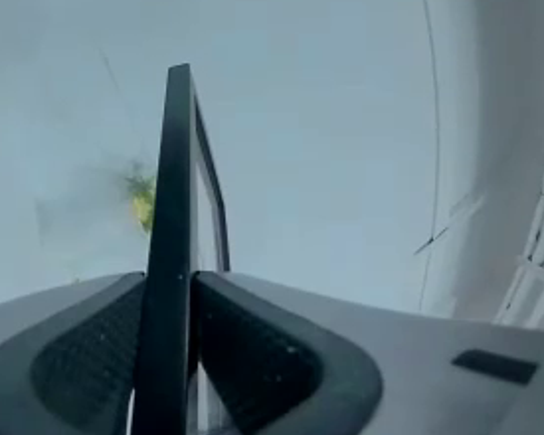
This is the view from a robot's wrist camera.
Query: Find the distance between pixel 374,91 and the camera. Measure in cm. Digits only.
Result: 92.2
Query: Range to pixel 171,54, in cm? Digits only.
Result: 57.4
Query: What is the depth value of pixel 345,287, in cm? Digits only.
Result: 132.1
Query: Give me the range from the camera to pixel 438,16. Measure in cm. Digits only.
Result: 94.1
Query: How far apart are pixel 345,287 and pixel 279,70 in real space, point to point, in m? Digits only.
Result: 0.929
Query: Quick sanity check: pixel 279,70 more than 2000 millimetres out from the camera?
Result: No.
